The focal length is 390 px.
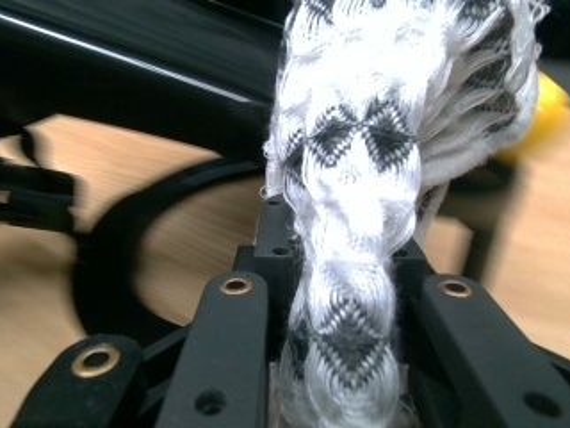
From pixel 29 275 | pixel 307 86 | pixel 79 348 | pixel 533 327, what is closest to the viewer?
pixel 79 348

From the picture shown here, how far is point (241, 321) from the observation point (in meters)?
0.065

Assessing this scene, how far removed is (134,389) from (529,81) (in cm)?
10.3

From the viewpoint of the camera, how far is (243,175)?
379 millimetres

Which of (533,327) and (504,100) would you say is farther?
(533,327)

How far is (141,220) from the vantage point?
13.02 inches

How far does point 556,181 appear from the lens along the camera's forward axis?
1.094 ft

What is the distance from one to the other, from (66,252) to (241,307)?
0.285 m

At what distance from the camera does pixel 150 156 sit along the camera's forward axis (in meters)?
0.429

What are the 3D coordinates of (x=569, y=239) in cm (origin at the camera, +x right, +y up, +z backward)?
(20.3, -1.8, -27.2)

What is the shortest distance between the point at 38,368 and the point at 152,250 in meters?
0.106

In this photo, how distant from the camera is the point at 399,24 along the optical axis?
8.0 cm

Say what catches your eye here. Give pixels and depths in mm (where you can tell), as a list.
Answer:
- yellow ball (547, 111)
- black stand (116, 74)
- cloth (358, 170): 76 mm

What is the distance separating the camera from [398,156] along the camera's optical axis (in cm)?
7.6

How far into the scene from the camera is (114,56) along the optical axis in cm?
11.5

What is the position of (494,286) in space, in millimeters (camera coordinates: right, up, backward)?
(133, -46, -244)

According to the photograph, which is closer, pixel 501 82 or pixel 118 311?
pixel 501 82
